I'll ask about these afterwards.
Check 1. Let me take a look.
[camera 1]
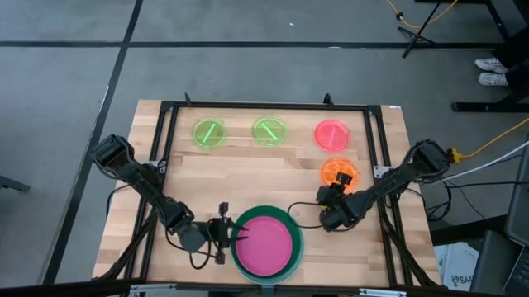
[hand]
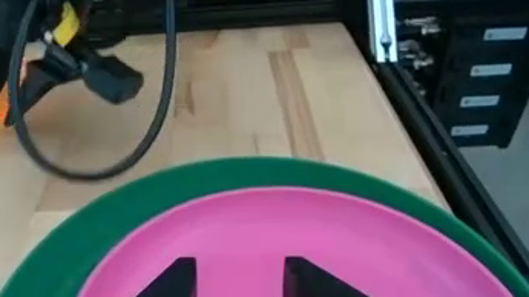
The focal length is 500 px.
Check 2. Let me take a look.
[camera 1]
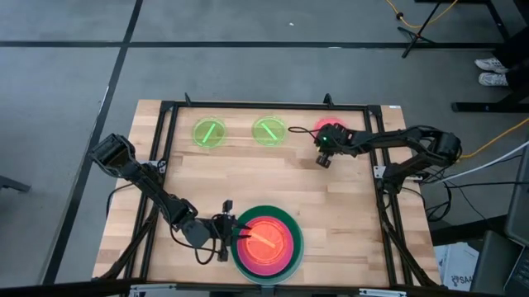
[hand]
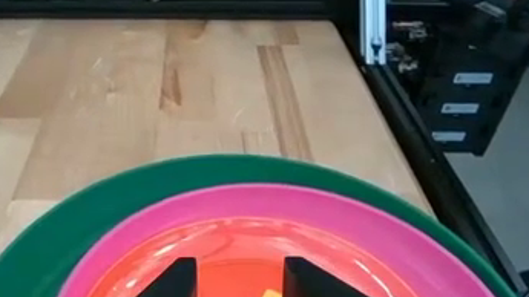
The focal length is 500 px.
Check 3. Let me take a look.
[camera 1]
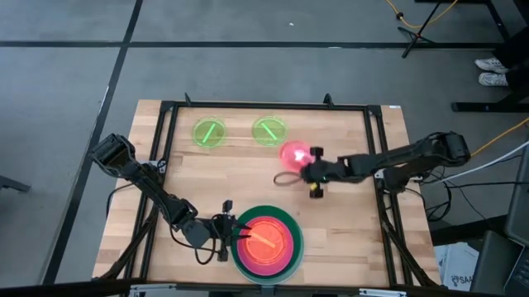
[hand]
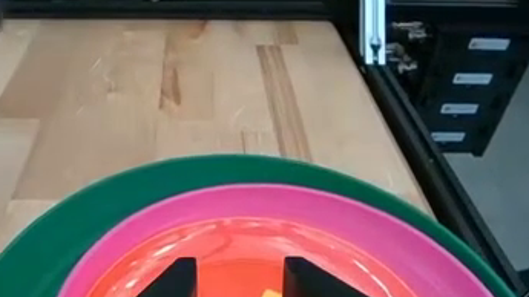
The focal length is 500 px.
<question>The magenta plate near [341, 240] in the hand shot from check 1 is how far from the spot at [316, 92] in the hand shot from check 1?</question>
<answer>~215 mm</answer>
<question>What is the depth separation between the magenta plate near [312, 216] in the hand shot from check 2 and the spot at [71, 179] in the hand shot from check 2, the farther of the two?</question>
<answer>~57 mm</answer>
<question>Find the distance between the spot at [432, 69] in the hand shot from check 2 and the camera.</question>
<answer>~626 mm</answer>
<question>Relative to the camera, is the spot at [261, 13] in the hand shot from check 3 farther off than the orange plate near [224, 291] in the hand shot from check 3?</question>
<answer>yes</answer>
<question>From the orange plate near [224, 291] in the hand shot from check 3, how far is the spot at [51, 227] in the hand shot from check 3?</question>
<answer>~98 mm</answer>
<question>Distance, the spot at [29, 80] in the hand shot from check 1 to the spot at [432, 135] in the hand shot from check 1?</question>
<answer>~318 mm</answer>
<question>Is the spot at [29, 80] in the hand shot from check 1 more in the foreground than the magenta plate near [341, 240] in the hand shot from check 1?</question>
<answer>no</answer>
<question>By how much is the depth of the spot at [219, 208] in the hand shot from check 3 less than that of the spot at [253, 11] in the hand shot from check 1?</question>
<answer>326 mm</answer>
